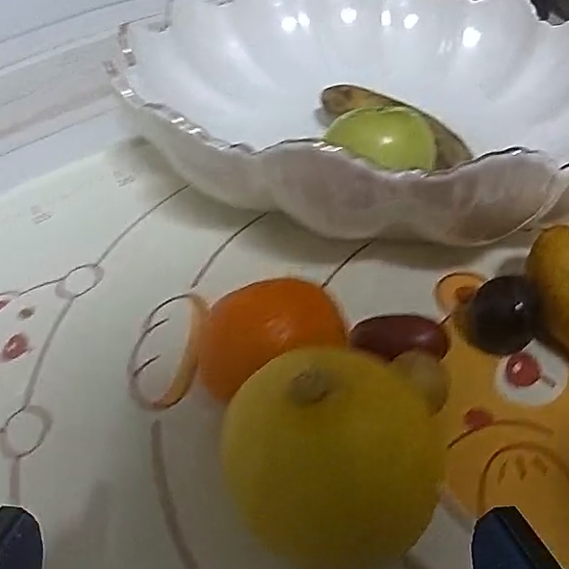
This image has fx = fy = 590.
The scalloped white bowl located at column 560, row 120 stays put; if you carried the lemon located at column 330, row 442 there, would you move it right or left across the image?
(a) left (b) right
b
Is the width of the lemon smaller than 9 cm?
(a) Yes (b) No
a
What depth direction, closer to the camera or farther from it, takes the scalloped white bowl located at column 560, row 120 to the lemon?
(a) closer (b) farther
a
